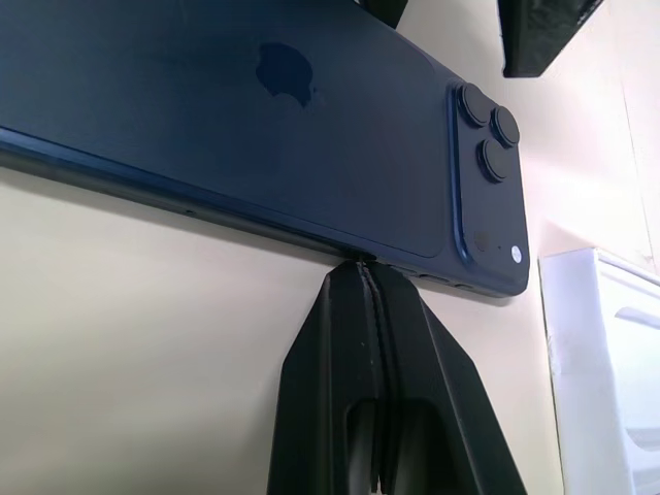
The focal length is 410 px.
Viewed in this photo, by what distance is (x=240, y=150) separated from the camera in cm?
8.0

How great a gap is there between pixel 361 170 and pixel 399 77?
0.035 m

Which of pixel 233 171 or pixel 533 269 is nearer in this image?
pixel 233 171

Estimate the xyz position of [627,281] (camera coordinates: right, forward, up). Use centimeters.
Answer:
(11.4, 15.1, -1.3)

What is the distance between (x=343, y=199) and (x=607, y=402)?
11.0cm

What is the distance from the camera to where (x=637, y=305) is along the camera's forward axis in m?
0.159

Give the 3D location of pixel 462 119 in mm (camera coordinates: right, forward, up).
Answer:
(43, 127, 40)

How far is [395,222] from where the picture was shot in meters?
0.101

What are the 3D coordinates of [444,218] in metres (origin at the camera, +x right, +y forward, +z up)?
(0.034, 0.113, 0.008)

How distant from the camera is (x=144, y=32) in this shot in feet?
0.246

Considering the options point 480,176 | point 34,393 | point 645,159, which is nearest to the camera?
point 34,393

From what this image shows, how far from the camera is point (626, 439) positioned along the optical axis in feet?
0.413

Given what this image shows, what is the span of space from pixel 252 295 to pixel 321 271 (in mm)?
17

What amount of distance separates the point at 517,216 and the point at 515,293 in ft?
0.085

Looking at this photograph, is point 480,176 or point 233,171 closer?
point 233,171

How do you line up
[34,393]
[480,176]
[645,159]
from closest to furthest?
[34,393]
[480,176]
[645,159]

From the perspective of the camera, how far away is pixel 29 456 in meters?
0.063

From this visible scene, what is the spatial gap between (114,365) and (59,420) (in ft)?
0.037

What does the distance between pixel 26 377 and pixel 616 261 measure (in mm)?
172

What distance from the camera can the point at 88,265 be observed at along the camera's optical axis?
0.238ft

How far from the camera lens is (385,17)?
0.419 ft

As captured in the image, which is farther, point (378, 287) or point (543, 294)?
point (543, 294)

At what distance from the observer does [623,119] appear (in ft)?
0.779
